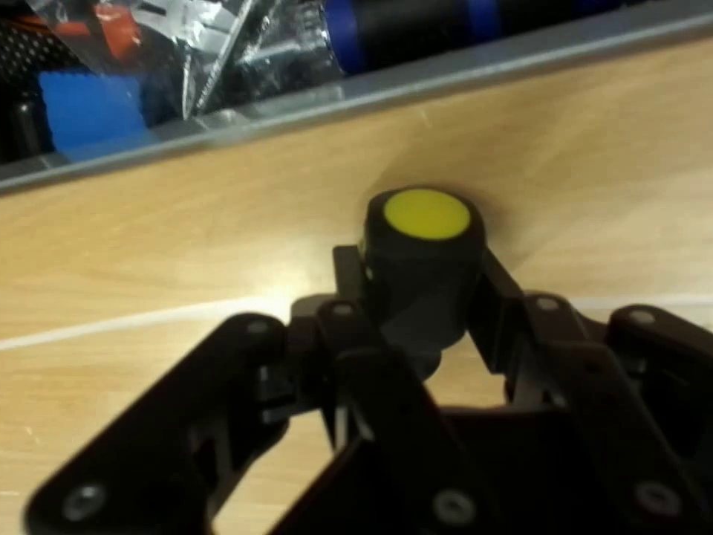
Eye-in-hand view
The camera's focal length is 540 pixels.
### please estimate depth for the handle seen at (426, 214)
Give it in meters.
0.161

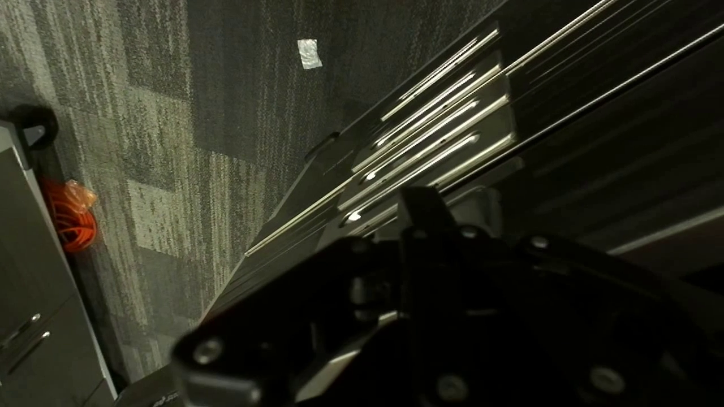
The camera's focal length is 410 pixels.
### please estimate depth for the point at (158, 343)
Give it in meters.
1.968

